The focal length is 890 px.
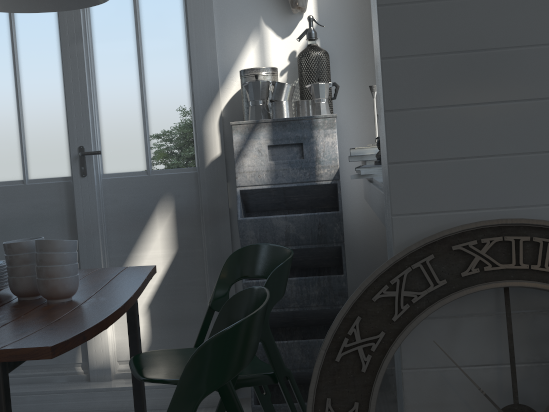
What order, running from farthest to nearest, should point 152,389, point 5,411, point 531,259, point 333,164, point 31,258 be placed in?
point 152,389 > point 333,164 > point 31,258 > point 531,259 > point 5,411

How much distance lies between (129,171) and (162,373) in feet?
6.46

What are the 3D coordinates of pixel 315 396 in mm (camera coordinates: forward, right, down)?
(2471, 113, 529)

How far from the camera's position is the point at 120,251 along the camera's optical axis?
502cm

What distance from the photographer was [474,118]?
2.50 metres

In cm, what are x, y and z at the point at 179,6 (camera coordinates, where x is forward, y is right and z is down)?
(493, -53, -111)

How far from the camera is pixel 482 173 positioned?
2.51 metres

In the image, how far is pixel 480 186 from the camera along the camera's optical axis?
99.0 inches

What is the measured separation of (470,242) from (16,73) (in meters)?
3.34

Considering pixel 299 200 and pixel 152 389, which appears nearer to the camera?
pixel 299 200

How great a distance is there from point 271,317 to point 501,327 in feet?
6.41

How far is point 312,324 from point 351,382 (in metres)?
2.03

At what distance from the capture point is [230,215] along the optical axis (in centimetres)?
493

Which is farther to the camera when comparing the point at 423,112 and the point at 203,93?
the point at 203,93

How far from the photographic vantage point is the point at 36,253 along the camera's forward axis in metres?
2.93

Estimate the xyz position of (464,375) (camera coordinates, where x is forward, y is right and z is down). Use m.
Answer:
(2.55, 0.54, 0.48)

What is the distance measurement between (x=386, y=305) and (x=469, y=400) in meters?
0.38

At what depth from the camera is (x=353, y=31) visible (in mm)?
4823

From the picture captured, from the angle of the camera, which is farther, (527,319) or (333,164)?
(333,164)

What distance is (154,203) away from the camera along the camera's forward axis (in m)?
4.99

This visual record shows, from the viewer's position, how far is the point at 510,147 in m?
2.50

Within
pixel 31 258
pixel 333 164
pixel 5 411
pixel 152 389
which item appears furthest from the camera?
pixel 152 389

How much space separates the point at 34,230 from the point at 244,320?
325 cm
